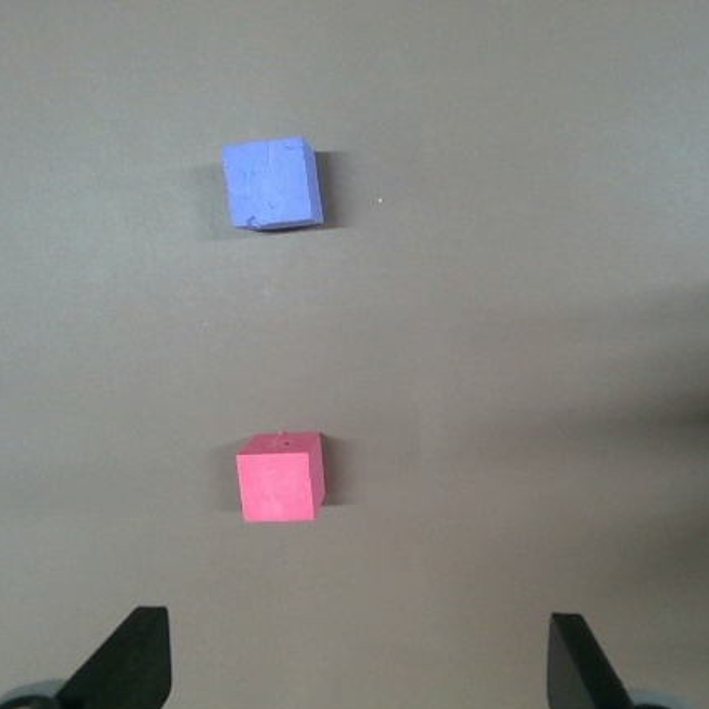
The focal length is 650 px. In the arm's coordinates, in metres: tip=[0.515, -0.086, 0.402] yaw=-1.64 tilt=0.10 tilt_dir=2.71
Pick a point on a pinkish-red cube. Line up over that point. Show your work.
Pinkish-red cube: pixel (279, 465)
Where the gripper would land: (405, 392)
Offset right in the image: about -0.102 m
Offset up in the image: about -0.049 m
Image right, in the arm's axes = (cos(yaw), sin(yaw)) = (cos(-1.64), sin(-1.64)) = (-0.069, -0.998)
Image up, in the arm's axes = (-sin(yaw), cos(yaw)) = (0.998, -0.069)
Move = offset right * image right + offset up * image up = -0.102 * (-0.069, -0.998) + (-0.049) * (0.998, -0.069) = (-0.042, 0.105) m
New position = tip + move = (0.515, -0.086) + (-0.042, 0.105) = (0.473, 0.019) m
Length of the move = sqrt((-0.042)^2 + 0.105^2) = 0.113 m
Lined up already (within 0.02 m)? 0.113 >= 0.02, so no
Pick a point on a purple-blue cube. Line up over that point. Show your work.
Purple-blue cube: pixel (271, 175)
Where the gripper would land: (405, 392)
Offset right in the image: about -0.094 m
Offset up in the image: about 0.175 m
Image right, in the arm's axes = (cos(yaw), sin(yaw)) = (cos(-1.64), sin(-1.64)) = (-0.069, -0.998)
Image up, in the arm's axes = (-sin(yaw), cos(yaw)) = (0.998, -0.069)
Move = offset right * image right + offset up * image up = -0.094 * (-0.069, -0.998) + 0.175 * (0.998, -0.069) = (0.181, 0.082) m
New position = tip + move = (0.515, -0.086) + (0.181, 0.082) = (0.696, -0.004) m
Length of the move = sqrt(0.181^2 + 0.082^2) = 0.199 m
Lined up already (within 0.02 m)? 0.199 >= 0.02, so no
